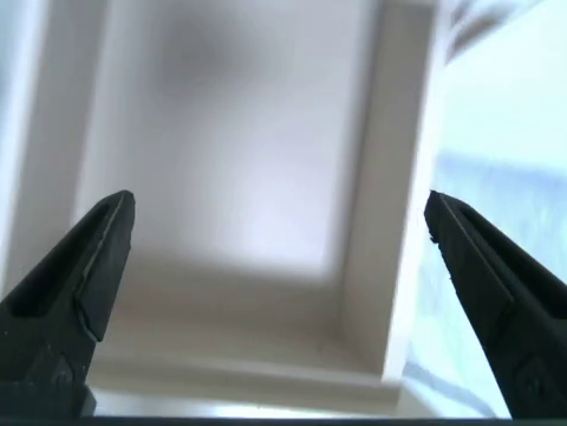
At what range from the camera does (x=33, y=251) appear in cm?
33.5

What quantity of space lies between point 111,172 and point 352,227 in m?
0.29

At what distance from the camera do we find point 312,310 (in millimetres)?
458

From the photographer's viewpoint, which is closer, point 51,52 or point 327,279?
point 51,52

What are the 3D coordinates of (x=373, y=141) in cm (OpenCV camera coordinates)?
(9.8, -7.8, 42.9)

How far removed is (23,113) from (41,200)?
0.09m

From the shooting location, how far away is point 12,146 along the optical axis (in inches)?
11.70

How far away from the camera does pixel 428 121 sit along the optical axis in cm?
33.9

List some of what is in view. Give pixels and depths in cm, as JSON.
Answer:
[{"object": "drawer", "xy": [397, 237], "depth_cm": 35.7}]

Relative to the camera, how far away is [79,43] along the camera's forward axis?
35.9 cm

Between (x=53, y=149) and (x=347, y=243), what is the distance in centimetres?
33.0

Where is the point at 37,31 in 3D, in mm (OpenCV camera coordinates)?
(-204, -151, 303)

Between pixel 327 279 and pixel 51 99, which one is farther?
pixel 327 279

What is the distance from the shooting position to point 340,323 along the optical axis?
18.10 inches

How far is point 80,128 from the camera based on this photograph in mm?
405

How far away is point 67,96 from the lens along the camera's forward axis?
35.9cm

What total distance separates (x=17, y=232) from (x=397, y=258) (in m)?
0.33
